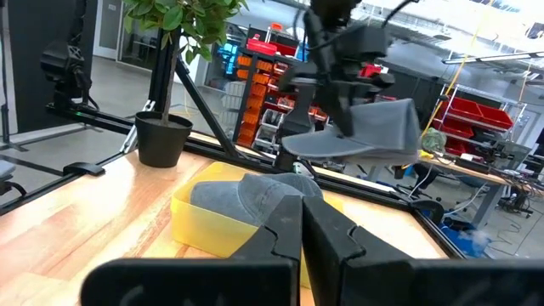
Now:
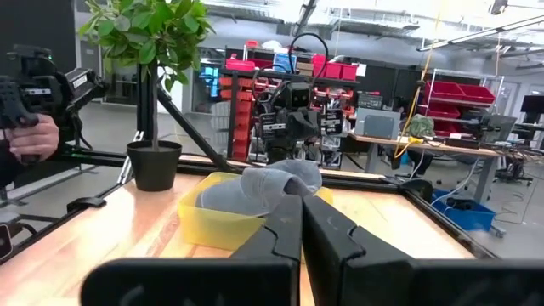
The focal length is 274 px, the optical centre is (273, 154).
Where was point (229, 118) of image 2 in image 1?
[242, 99]
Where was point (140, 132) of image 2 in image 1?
[151, 101]
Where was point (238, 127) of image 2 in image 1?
[249, 110]
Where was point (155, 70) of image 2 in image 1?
[177, 39]
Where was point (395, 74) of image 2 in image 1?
[416, 83]
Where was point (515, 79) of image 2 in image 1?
[536, 108]
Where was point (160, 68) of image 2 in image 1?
[183, 38]
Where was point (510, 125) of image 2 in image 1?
[523, 155]
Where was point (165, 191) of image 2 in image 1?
[168, 169]
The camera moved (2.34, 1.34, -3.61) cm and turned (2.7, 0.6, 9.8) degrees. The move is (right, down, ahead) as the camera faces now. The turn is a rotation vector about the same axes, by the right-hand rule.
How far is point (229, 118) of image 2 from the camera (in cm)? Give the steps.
In image 1: (242, 99)
Lens distortion: small
Corrected for the turn = (242, 99) rotated by (-2.7, -0.6, -9.8) degrees = (232, 118)
Shift in x = 232 - 229 = 3 px, too small to triangulate
Depth by eye ≈ 243.7 cm
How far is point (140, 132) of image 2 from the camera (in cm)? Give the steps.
In image 1: (151, 101)
Lens distortion: small
Corrected for the turn = (151, 101) rotated by (-2.7, -0.6, -9.8) degrees = (142, 136)
Shift in y = 136 - 132 = 4 px, too small to triangulate
Depth by eye ≈ 68.7 cm
